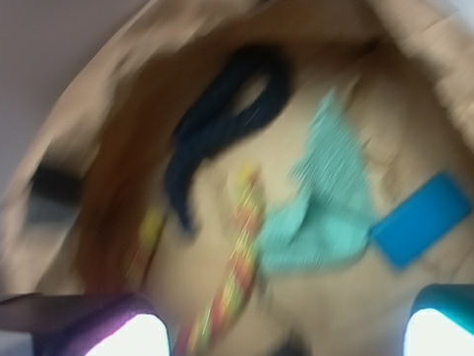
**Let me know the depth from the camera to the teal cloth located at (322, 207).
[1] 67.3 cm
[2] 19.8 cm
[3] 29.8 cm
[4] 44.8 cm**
[2]

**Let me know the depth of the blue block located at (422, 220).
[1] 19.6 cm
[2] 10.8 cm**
[1]

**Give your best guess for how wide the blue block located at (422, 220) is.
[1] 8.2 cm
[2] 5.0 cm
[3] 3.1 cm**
[3]

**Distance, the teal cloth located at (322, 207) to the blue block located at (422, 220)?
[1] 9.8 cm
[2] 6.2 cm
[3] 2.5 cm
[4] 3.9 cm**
[2]

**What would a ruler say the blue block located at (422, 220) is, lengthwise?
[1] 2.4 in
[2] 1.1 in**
[1]

